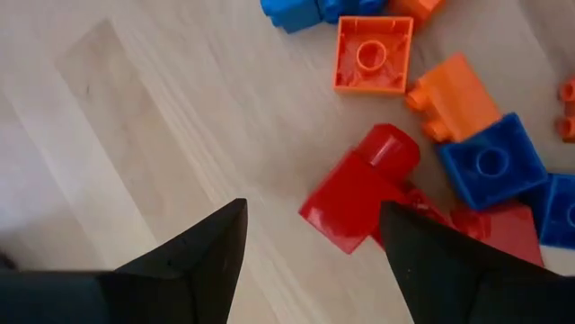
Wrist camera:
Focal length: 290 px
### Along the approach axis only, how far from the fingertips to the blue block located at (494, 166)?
2.2cm

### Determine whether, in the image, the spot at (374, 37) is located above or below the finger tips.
above

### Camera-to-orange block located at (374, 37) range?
13.7cm

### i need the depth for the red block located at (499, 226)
12.5cm

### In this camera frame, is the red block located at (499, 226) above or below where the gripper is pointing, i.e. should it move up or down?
down

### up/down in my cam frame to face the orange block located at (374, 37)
up

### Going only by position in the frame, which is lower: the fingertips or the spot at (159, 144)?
the fingertips

